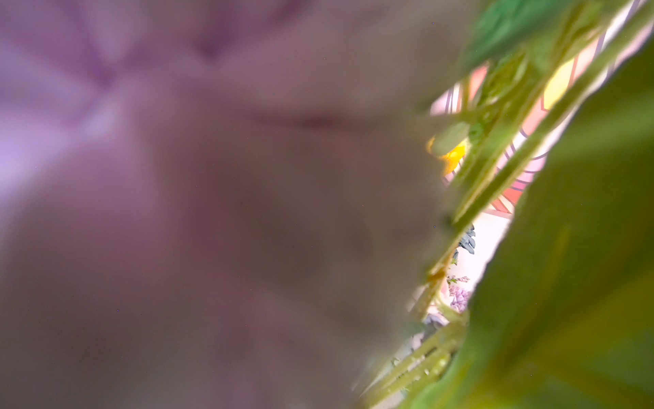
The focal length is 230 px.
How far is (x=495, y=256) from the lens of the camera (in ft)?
0.25

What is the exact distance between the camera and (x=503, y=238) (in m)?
0.08
